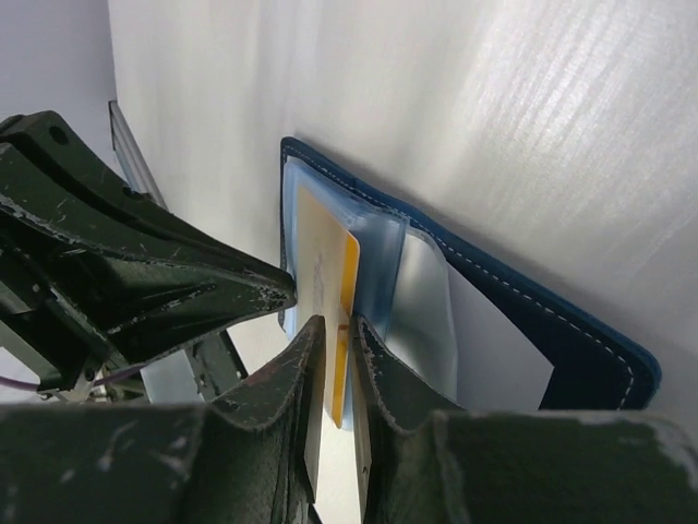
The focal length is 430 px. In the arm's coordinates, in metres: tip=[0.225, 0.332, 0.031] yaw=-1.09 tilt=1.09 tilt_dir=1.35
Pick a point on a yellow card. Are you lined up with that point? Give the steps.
Yellow card: pixel (328, 250)
Spot straight below the gripper: (346, 321)
Offset right in the picture: about -0.013 m
Offset up in the picture: about 0.023 m
Picture right, in the arm's axes = (cos(yaw), sin(yaw)) = (cos(-1.09), sin(-1.09)) = (0.462, -0.887)
Picture up, in the arm's axes = (-sin(yaw), cos(yaw)) = (0.887, 0.462)
Move = offset right * picture right + offset up * picture up = -0.013 * (0.462, -0.887) + 0.023 * (0.887, 0.462) = (0.014, 0.022) m
Target = tip + move = (0.225, 0.332) + (0.014, 0.022) = (0.239, 0.354) m
Length of the move = sqrt(0.014^2 + 0.022^2) = 0.026 m
Lined up (within 0.02 m)? 0.026 >= 0.02, so no
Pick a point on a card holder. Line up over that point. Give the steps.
Card holder: pixel (602, 370)
Spot straight below the gripper: (346, 321)
Offset right in the picture: about 0.081 m
Offset up in the picture: about 0.014 m (measured in the arm's xy plane; from this camera angle, the point appears below the landing spot)
Picture right, in the arm's axes = (cos(yaw), sin(yaw)) = (cos(-1.09), sin(-1.09)) = (0.462, -0.887)
Picture up, in the arm's axes = (-sin(yaw), cos(yaw)) = (0.887, 0.462)
Move = offset right * picture right + offset up * picture up = 0.081 * (0.462, -0.887) + 0.014 * (0.887, 0.462) = (0.050, -0.065) m
Target = tip + move = (0.225, 0.332) + (0.050, -0.065) = (0.275, 0.267) m
Length of the move = sqrt(0.050^2 + (-0.065)^2) = 0.082 m
Lined up before the move (within 0.02 m)? 0.082 >= 0.02, so no
